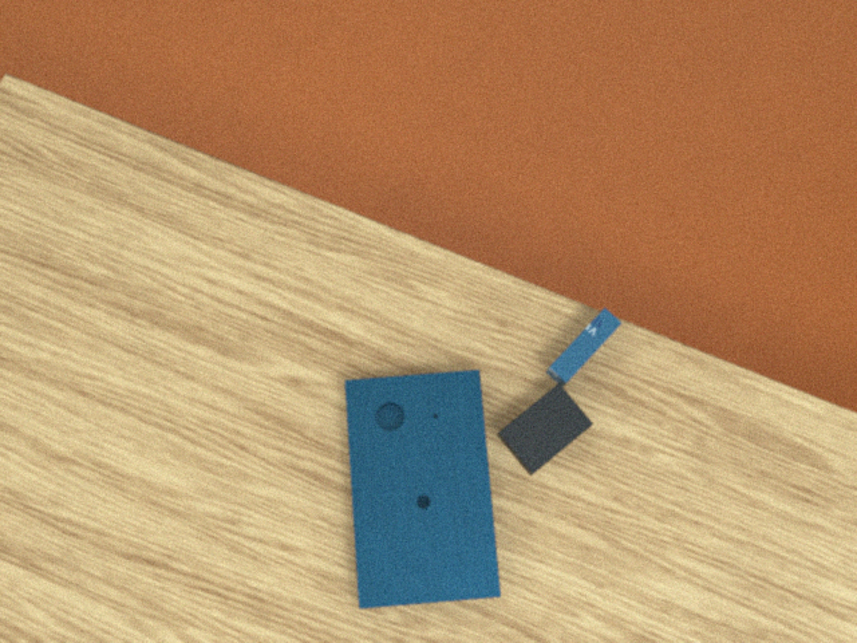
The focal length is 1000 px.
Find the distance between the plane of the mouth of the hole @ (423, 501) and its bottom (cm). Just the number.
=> 1.4
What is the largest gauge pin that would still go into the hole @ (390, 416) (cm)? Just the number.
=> 2.7
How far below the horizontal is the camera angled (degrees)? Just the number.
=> 77
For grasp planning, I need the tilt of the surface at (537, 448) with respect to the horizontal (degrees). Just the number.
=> 0
